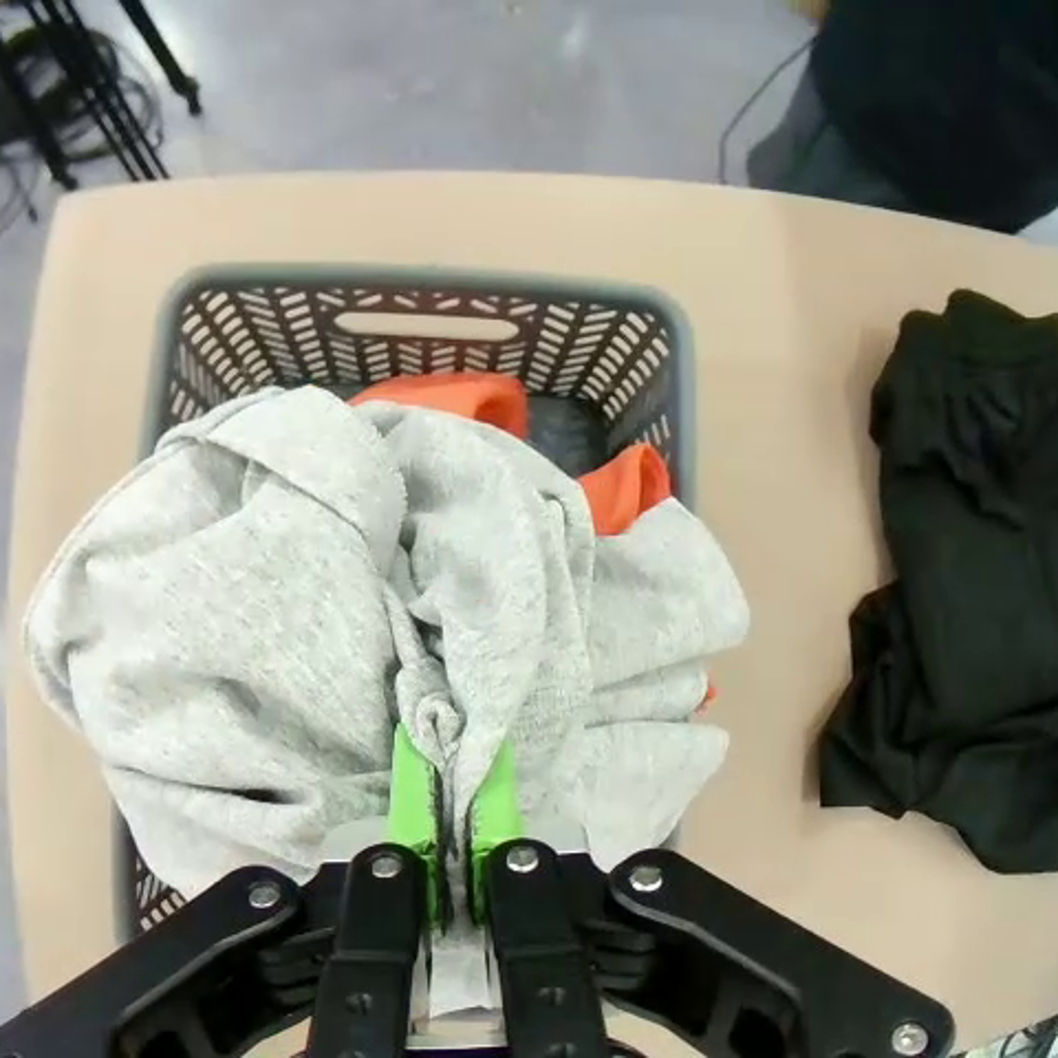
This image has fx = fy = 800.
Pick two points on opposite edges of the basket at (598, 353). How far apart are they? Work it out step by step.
Physical span: about 22.2 cm
Edges: (161, 348), (693, 398)
Span in the image = sqrt((693 - 161)^2 + (398 - 348)^2) = 534 px
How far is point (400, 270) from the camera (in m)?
0.32
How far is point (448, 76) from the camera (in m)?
1.45
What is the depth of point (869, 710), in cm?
38.8
